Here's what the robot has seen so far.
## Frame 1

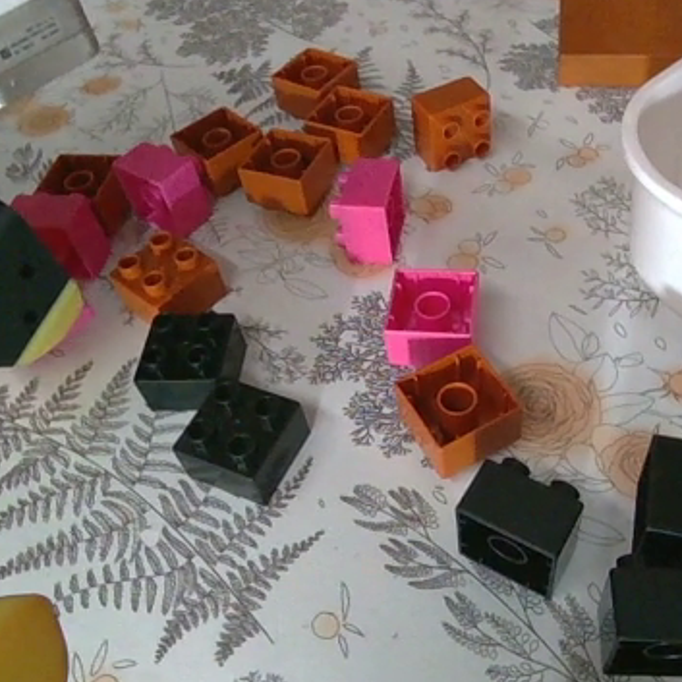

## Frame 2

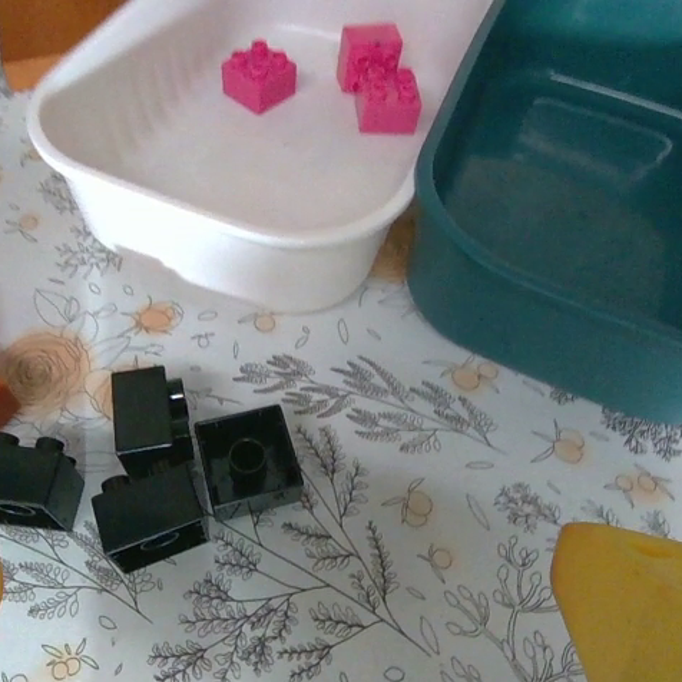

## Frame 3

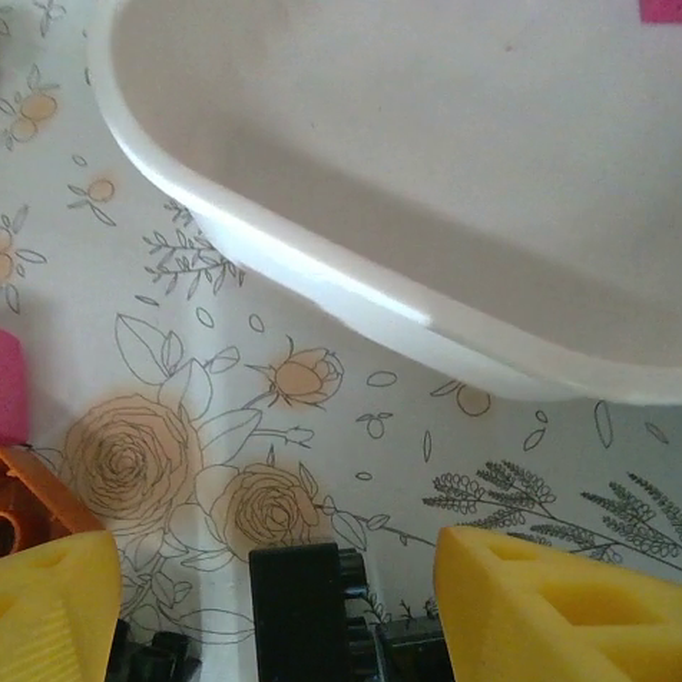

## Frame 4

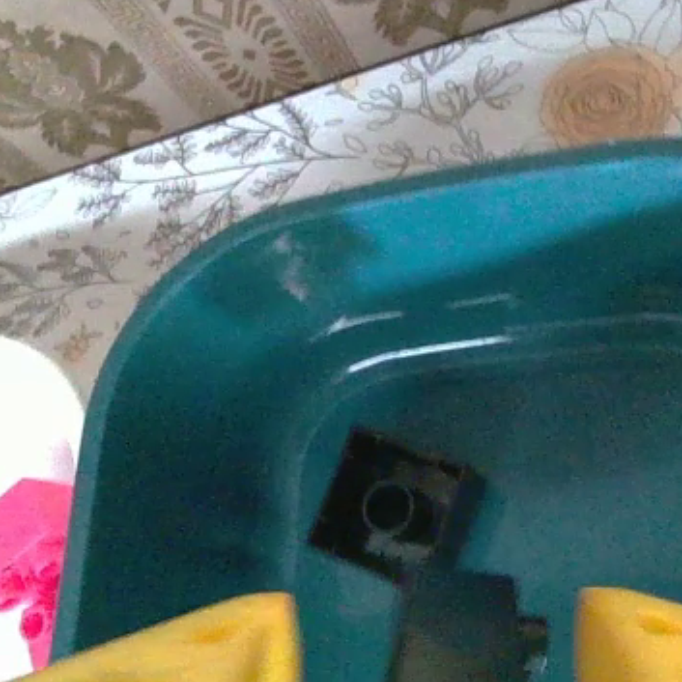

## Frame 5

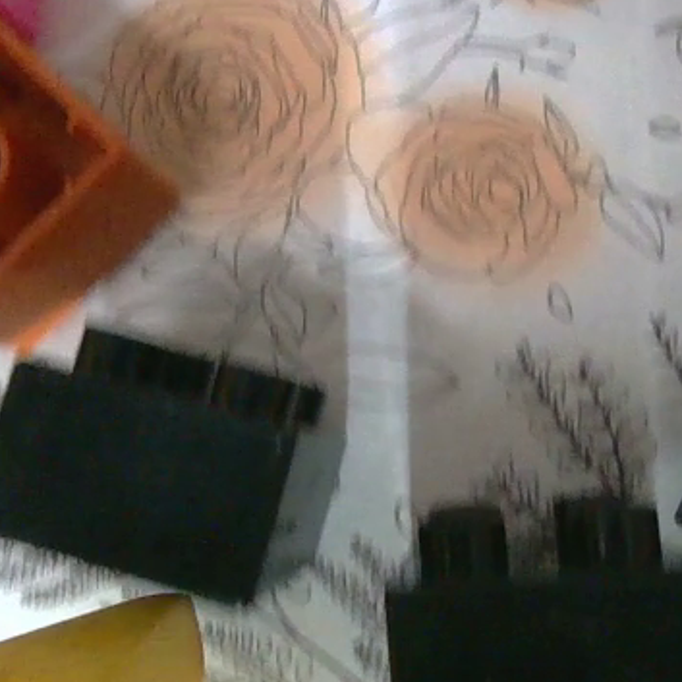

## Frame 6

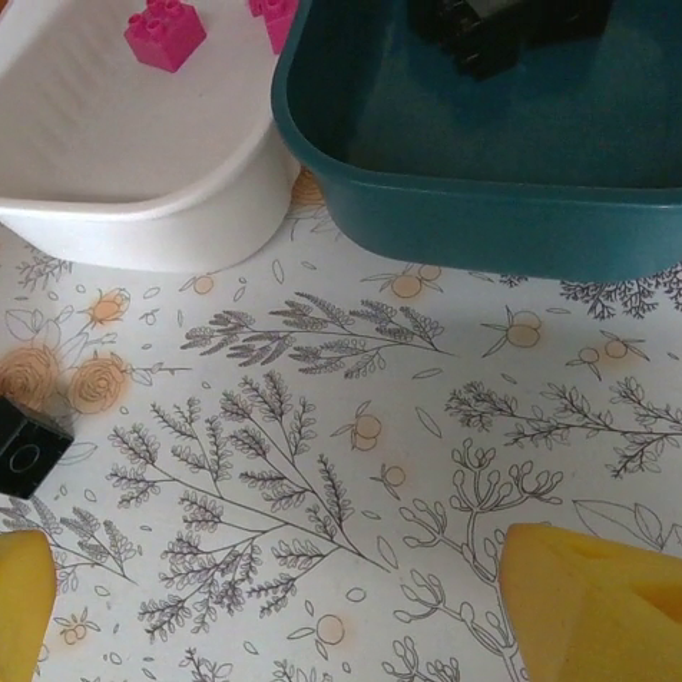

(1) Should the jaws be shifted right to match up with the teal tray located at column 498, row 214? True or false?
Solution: True.
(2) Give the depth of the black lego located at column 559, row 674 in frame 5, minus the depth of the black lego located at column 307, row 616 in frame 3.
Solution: -4.4 cm.
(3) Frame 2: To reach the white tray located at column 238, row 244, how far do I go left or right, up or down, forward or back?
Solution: 1.2 cm left, 1.9 cm up, 12.8 cm forward.
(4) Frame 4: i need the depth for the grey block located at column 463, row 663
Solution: 9.3 cm.
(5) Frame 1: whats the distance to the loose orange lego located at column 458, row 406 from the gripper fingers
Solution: 16.5 cm.
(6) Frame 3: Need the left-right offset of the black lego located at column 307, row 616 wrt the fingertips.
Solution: 0.6 cm right.
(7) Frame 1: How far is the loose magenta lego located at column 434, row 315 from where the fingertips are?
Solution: 19.5 cm.
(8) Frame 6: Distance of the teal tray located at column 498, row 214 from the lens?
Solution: 16.5 cm.
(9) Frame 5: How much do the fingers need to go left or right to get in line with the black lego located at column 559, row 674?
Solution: 1.1 cm right.
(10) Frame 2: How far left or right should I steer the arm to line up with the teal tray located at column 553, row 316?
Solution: 9.4 cm right.
